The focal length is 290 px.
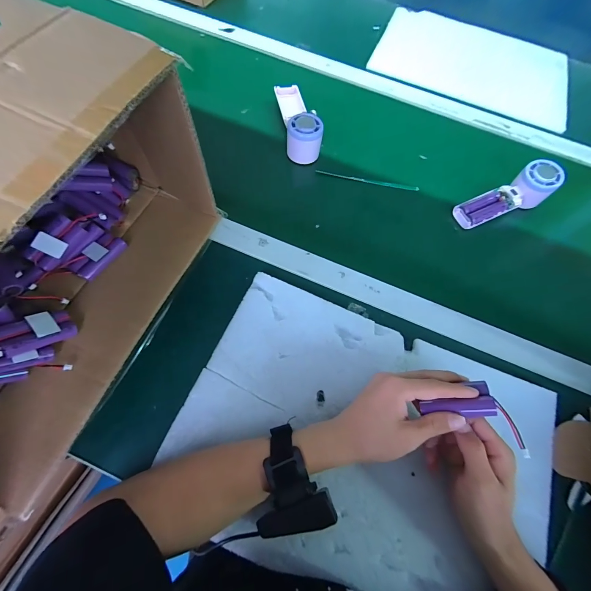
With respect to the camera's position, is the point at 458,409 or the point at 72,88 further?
the point at 458,409

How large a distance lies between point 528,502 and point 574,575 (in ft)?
0.212

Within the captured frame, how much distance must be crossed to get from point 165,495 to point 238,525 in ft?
0.309

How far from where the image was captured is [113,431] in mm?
326

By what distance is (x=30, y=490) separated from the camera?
29.9 centimetres

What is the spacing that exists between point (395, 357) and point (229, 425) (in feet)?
0.702

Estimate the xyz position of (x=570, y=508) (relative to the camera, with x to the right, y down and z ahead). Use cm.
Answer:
(30.7, 23.7, 32.7)

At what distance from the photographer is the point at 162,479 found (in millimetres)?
260

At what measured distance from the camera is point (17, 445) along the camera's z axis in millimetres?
310

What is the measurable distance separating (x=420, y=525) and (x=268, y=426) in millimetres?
186

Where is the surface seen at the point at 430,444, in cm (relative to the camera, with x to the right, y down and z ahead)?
(13.6, 15.0, 29.7)

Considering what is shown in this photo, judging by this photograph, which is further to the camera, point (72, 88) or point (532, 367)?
point (532, 367)

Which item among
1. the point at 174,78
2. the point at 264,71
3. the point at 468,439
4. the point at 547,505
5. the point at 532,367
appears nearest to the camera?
the point at 174,78

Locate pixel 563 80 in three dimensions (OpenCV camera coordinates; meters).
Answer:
(0.585, -0.470, 0.642)

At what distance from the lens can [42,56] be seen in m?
0.222

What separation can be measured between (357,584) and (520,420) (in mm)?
256

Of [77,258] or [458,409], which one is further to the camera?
[77,258]

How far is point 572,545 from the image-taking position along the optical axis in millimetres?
312

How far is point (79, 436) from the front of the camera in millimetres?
319

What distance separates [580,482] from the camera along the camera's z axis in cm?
33.5

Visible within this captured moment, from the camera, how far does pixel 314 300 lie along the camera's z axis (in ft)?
1.272

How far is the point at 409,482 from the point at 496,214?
40.6cm

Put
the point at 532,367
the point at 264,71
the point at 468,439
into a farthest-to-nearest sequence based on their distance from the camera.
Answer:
the point at 264,71, the point at 532,367, the point at 468,439
